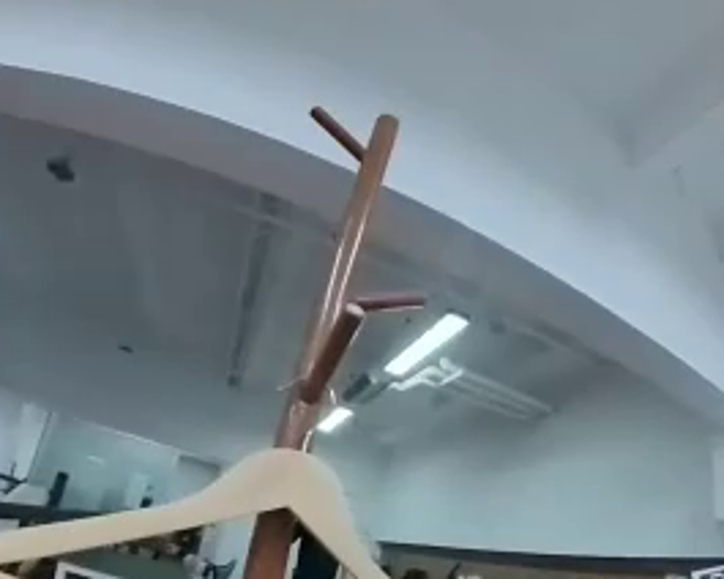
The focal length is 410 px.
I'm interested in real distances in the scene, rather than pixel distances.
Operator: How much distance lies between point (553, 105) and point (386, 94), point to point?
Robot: Roughly 0.961 m
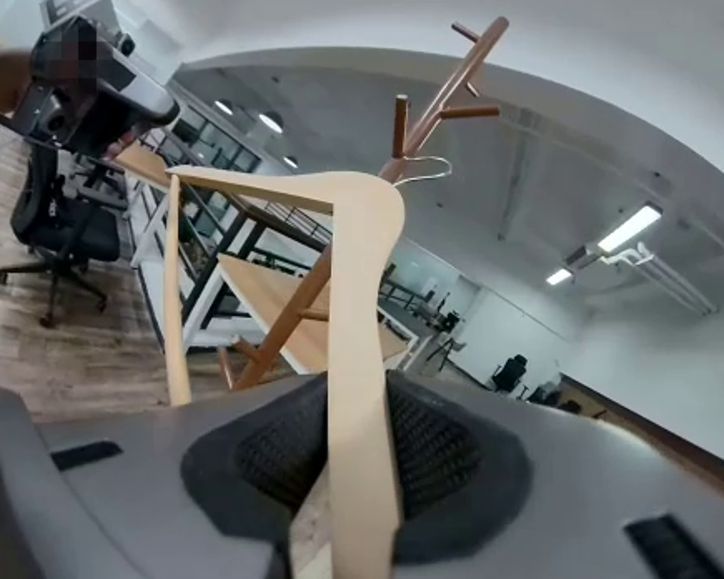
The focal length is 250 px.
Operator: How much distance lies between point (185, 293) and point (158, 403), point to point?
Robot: Roughly 0.767 m
